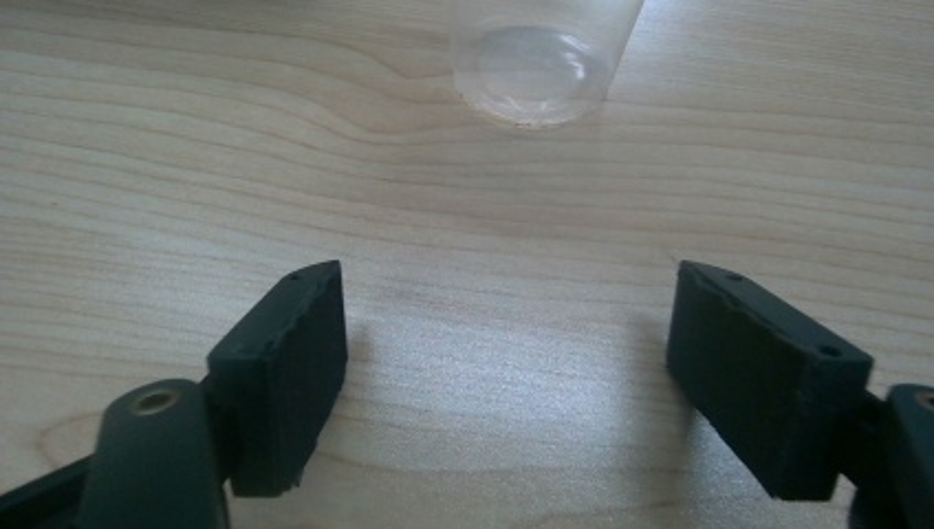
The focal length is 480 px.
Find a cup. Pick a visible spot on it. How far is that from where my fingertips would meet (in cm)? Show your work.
Where the fingertips would meet: at (504, 292), depth ~ 11.2 cm
Cup: at (536, 49), depth ~ 14.8 cm
Ahead = object depth - fingertip depth = 14.8 - 11.2 = 3.6 cm
Right of the fingertips ~ 1.3 cm
Down from the fingertips ~ -7.3 cm
Straight-line distance = sqrt(ahead**2 + right**2 + down**2) = sqrt(3.6**2 + 1.3**2 + (-7.3)**2) = 8.2 cm
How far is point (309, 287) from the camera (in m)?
0.080
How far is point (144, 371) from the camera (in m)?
0.105
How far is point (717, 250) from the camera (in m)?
0.119
